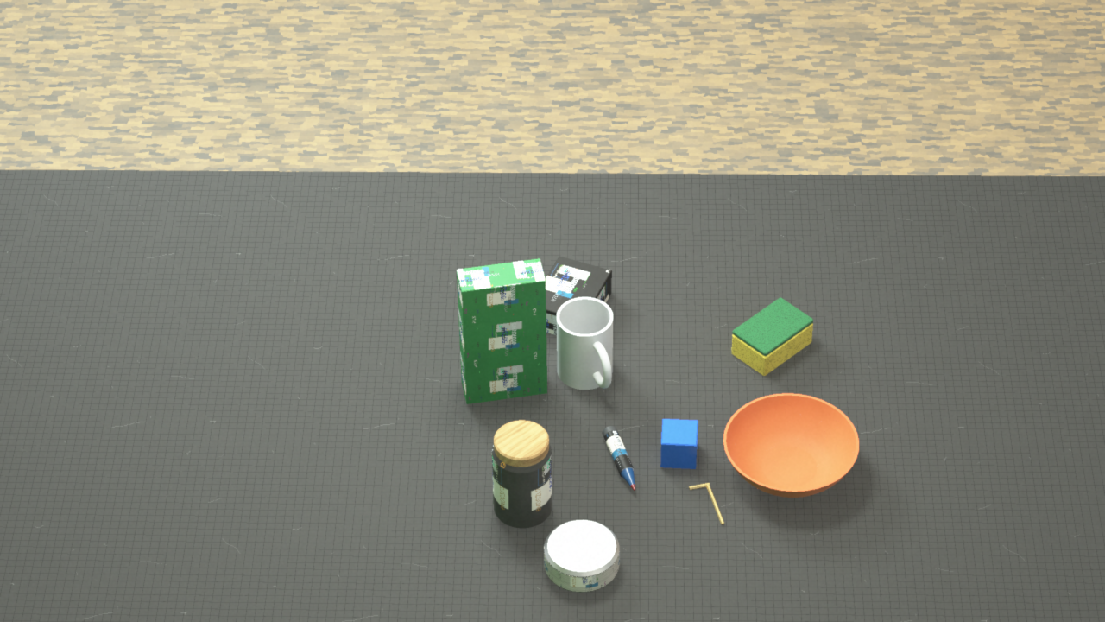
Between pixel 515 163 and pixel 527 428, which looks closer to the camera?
pixel 527 428

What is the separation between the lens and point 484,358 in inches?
129.38

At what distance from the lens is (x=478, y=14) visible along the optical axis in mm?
5310

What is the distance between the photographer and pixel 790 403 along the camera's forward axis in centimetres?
327.8

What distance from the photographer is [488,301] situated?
3.223 metres

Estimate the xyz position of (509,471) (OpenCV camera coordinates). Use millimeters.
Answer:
(-48, 180, 3119)

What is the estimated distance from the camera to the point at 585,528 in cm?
314.1

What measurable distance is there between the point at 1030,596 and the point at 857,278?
546 mm

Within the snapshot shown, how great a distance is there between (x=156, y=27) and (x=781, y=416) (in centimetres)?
235.2

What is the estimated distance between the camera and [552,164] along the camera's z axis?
196.42 inches

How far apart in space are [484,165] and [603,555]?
196.0 centimetres

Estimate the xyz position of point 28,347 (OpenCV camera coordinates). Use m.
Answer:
(-0.645, 0.045, 3.412)

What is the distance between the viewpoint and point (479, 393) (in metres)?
3.324

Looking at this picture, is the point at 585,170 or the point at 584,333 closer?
the point at 584,333

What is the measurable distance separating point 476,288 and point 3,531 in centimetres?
61.1

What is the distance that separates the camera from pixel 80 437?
3.300m

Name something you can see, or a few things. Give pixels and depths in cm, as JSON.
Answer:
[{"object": "mug", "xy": [584, 344], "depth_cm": 329.7}, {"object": "bowl", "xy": [791, 444], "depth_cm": 327.5}]

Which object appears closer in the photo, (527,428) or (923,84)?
(527,428)
